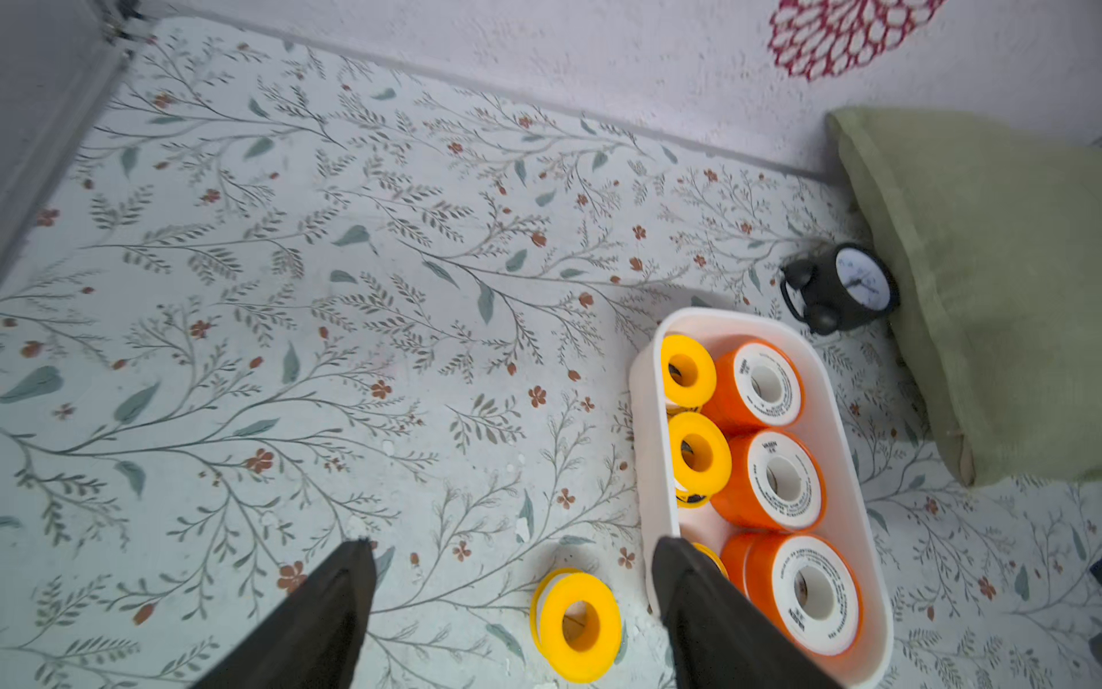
If the yellow spool located at (583, 656) were pushed sideways until it fit snugly against the clock located at (844, 283), which way would it travel in the photo, right or left?
right
If the photo were rotated 360 degrees, which side would the orange spool located at (755, 400) end up on, right or left?
right
If a bug swapped left and right in a detector, which object would it wrongly call the left one, the orange spool located at (755, 400) or the yellow spool located at (583, 656)?
the orange spool
Subtracting the camera distance of the yellow spool located at (583, 656) from that of the clock located at (844, 283), is the result negative or positive?
positive
In a depth map where nearer surfaces are rendered brighter, which of the clock located at (844, 283) or the yellow spool located at (583, 656) would appear brighter?
the yellow spool
